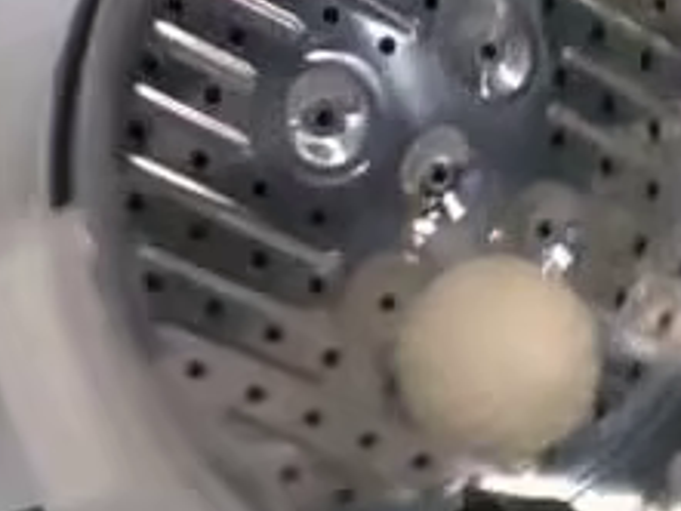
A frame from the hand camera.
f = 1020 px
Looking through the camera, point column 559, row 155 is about 41.5 cm away.
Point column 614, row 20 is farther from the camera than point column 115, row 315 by 12.4 cm.
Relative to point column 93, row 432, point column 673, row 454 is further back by 10.8 cm.
